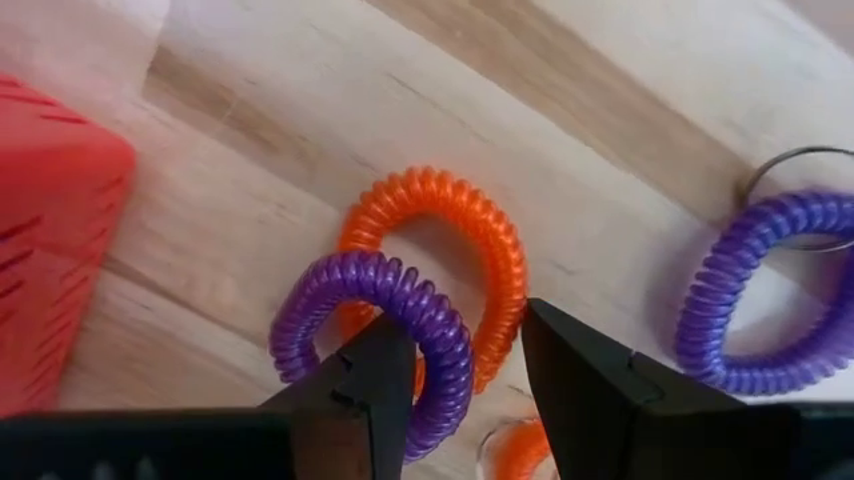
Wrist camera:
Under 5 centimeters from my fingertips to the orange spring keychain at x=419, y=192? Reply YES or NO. YES
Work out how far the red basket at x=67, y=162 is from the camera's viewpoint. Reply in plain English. Depth: 7.5 centimeters.
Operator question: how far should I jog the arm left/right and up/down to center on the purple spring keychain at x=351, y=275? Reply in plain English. Move 2.8 centimeters left and 1.6 centimeters up.
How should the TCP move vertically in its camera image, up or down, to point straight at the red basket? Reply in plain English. Up from the camera's view.
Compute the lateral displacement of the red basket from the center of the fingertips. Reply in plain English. I'd say 7.5 centimeters left.
